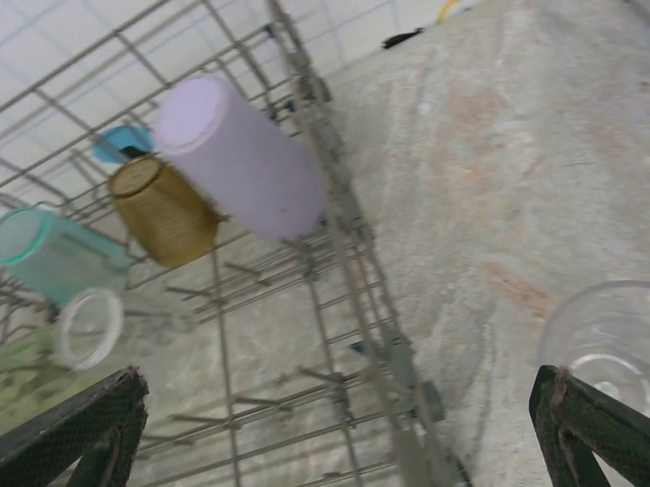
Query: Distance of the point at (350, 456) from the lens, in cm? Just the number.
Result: 28.3
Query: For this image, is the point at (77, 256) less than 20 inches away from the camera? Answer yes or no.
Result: yes
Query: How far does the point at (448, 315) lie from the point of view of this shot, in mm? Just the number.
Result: 303
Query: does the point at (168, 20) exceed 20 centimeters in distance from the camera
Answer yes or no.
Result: yes
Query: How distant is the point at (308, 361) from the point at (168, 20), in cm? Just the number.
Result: 37.8
